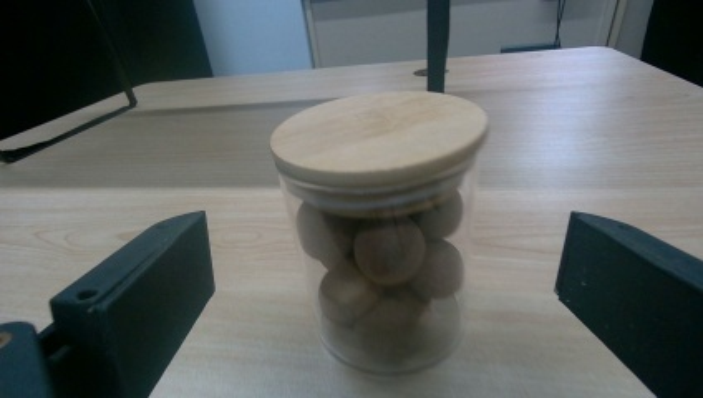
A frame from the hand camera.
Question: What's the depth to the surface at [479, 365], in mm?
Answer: 147 mm.

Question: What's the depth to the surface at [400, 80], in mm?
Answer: 462 mm.

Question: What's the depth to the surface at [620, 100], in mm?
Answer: 367 mm.

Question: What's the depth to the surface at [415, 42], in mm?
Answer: 1577 mm.

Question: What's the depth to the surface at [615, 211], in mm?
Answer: 216 mm.

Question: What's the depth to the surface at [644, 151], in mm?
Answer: 273 mm.

